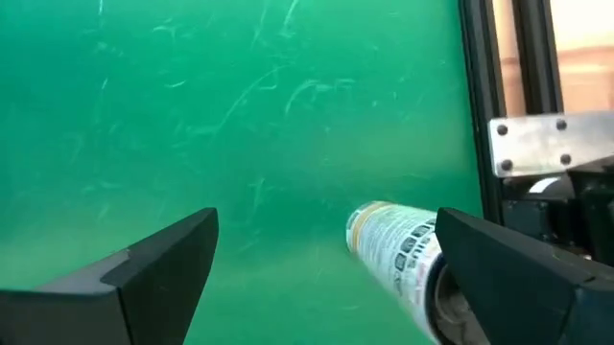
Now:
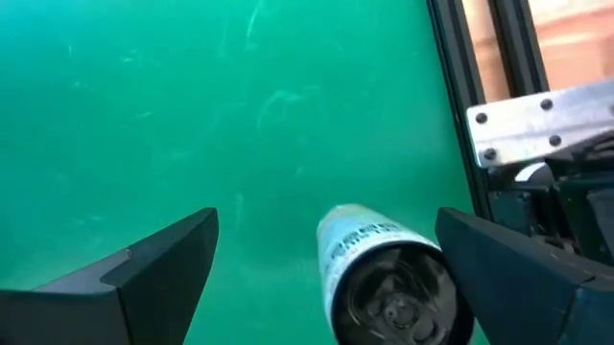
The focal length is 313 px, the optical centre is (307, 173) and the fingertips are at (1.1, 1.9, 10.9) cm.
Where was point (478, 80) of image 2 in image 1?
[501, 94]
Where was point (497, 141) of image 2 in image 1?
[514, 153]
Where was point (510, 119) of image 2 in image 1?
[528, 134]
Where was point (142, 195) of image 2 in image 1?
[160, 166]
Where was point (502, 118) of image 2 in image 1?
[520, 132]
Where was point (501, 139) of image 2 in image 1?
[518, 152]
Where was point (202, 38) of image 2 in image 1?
[240, 18]
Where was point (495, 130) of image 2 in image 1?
[513, 143]
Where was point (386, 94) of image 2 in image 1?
[413, 97]
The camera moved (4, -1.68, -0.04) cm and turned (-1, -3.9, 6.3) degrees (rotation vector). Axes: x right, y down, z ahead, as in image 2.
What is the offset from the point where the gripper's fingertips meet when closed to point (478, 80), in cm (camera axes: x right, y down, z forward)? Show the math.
Same point in image 1: (501, 94)
Lens distortion: small
With the camera's turn undone = (501, 94) rotated by (1, 3.9, -6.3) degrees = (522, 61)
Parallax in x = 522 - 478 = 44 px
Pixels from centre = 522 - 307 = 215 px
Depth = (focal length · move right - pixels from centre · move ahead) / parallax = (313 · 4 - 215 · (-0.04)) / 44 = (1252 - (-8.6)) / 44 = 1260.6 / 44 = 28.6 cm
Right of the camera ≈ 15.8 cm
Down from the camera ≈ -8.5 cm
Offset = (right, down, depth) - fingertips = (15.8, -8.5, 28.6) - (1.1, 1.9, 10.9) = (14.7, -10.4, 17.7) cm
Between the fingers? no
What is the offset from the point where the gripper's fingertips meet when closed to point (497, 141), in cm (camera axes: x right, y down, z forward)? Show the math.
Same point in image 1: (514, 153)
Lens distortion: small
With the camera's turn undone = (514, 153) rotated by (1, 3.9, -6.3) degrees = (543, 121)
Parallax in x = 543 - 497 = 46 px
Pixels from centre = 543 - 307 = 236 px
Depth = (focal length · move right - pixels from centre · move ahead) / parallax = (313 · 4 - 236 · (-0.04)) / 46 = (1252 - (-9.44)) / 46 = 1261.44 / 46 = 27.4 cm
Right of the camera ≈ 16.9 cm
Down from the camera ≈ -2.8 cm
Offset = (right, down, depth) - fingertips = (16.9, -2.8, 27.4) - (1.1, 1.9, 10.9) = (15.8, -4.7, 16.5) cm
Between the fingers? no
